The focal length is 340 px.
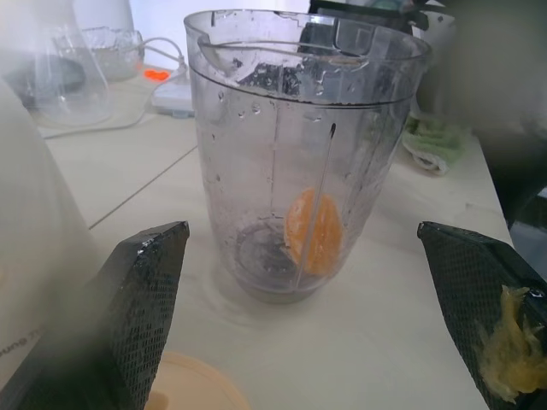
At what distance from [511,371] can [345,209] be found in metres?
0.133

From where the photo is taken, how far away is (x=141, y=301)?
66 mm

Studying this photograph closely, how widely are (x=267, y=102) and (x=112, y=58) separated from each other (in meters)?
0.558

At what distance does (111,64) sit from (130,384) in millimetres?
632

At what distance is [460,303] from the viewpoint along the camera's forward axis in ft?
0.261

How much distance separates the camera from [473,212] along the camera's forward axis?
385mm

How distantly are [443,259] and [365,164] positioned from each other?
0.089 meters

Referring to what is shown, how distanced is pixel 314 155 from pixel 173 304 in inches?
3.65

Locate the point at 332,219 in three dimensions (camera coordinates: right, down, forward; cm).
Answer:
(3.3, 0.7, 19.2)

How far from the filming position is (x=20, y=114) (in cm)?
18.0

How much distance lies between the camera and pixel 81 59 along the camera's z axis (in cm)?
46.6

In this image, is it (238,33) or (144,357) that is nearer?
(144,357)

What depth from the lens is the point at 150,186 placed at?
360 mm

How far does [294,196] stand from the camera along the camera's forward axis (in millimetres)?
170

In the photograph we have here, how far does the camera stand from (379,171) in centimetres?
18.3

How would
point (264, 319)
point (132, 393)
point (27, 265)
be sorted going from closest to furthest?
point (132, 393) < point (27, 265) < point (264, 319)

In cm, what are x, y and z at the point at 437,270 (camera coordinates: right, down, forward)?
(4.4, 1.7, 9.1)

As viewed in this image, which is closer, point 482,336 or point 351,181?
point 482,336

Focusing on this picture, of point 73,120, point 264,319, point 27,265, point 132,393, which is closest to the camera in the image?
point 132,393

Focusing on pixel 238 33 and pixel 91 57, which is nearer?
pixel 238 33

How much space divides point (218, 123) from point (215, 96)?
0.013 metres

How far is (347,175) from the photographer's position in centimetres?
16.9

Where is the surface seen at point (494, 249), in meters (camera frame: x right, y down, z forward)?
(0.047, 0.009, 0.072)
